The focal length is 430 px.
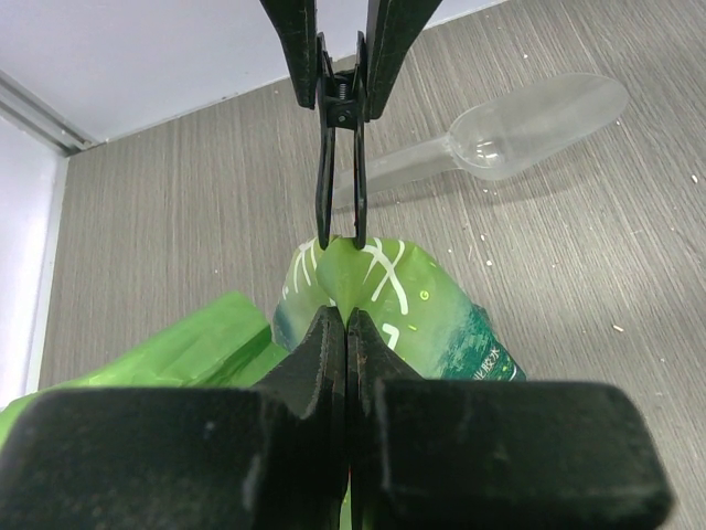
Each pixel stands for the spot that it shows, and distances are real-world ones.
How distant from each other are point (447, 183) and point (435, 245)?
2.19 inches

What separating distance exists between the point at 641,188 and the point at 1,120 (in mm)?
628

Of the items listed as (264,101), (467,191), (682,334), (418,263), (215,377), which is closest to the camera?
(215,377)

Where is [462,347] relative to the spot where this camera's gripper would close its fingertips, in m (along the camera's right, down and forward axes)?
(0.048, 0.014, 0.027)

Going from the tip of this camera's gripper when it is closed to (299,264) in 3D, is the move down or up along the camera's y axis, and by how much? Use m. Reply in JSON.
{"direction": "up", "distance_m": 0.019}

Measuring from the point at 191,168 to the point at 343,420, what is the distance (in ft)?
1.387

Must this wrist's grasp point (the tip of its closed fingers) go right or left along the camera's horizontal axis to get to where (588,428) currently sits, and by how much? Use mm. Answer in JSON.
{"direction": "right", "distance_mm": 21}

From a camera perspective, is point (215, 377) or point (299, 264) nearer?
point (215, 377)

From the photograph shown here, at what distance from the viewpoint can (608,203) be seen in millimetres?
316

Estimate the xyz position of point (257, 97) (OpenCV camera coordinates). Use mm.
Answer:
(-101, -178, 453)

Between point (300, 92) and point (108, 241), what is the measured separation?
384mm

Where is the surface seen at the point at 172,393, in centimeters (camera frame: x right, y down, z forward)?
(-1.4, 1.0, 3.4)

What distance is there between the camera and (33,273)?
0.459 metres

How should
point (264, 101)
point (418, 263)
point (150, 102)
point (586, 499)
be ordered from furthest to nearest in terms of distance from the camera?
point (150, 102)
point (264, 101)
point (418, 263)
point (586, 499)

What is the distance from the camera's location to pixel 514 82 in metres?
0.375

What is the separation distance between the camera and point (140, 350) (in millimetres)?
144

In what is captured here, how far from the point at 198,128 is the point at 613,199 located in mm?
400

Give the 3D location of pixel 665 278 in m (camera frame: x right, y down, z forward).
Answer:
(0.209, 0.008, 0.287)

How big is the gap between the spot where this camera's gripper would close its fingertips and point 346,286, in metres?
0.012

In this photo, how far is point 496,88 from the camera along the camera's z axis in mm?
377

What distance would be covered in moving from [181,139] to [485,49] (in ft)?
1.051

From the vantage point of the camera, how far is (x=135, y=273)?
1.368 ft

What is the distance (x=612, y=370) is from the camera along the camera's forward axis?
27.8 centimetres

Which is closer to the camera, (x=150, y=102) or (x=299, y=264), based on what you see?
(x=299, y=264)

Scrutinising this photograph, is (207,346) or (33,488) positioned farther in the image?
(207,346)

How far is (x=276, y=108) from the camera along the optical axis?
1.443 feet

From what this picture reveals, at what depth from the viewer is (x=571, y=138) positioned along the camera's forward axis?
32.3 centimetres
